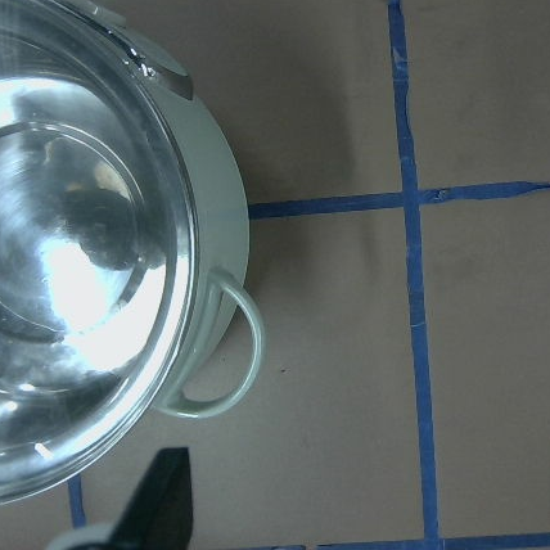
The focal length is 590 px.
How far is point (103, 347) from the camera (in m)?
0.349
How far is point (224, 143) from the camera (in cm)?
34.6
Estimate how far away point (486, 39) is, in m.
0.374
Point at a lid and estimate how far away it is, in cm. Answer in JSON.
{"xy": [40, 135], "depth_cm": 34.1}
